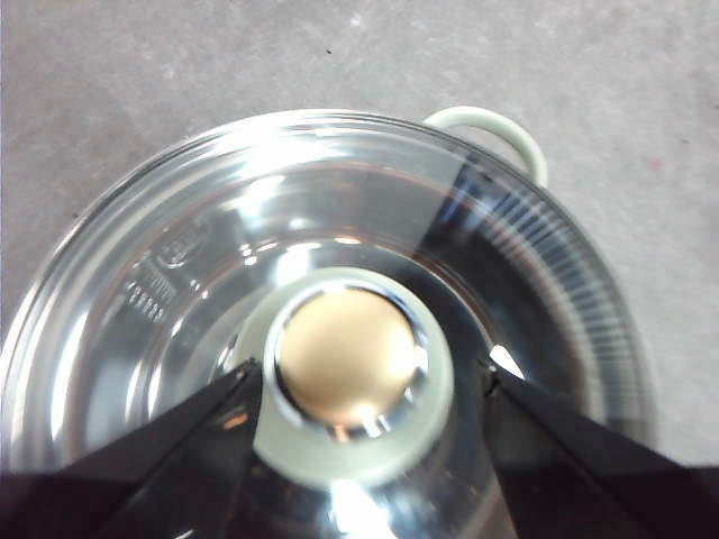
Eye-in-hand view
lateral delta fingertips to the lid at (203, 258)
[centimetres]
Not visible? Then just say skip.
7.6 cm left to line up with the lid at (203, 258).
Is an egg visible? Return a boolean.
False
